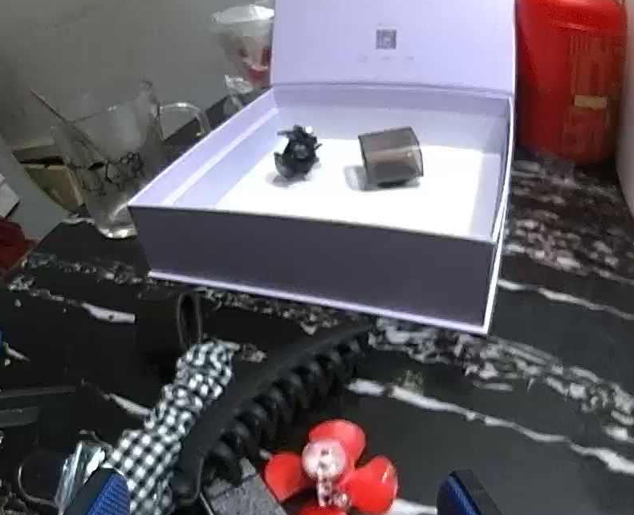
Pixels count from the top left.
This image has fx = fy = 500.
Estimate the distance between the camera and the point at (581,289).
27.2 cm

Camera-wise, the point at (291,143) or the point at (224,304), which is closer?
The point at (224,304)

What is the depth value of the point at (256,72)?
48.5 cm

Distance of the point at (434,440) from the lens?
20.5 cm

Can you estimate how far the point at (581,289) is from the point at (291,143)?
24.3 cm

How far is the point at (154,103) from me, looking through this camera?
35.1 cm

Judge whether the point at (250,391) lies more than 8 cm away from the camera.
Yes

Can you estimate how far the point at (256,72) is from the point at (224,304)?
28.9 cm

